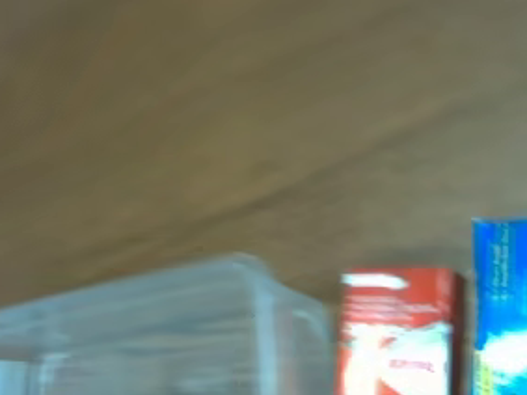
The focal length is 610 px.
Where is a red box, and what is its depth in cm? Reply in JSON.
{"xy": [399, 319], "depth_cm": 36.6}
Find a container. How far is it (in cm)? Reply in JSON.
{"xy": [172, 360], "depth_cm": 47.2}
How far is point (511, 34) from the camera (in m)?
0.411
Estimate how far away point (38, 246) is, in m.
0.582
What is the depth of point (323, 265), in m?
0.433
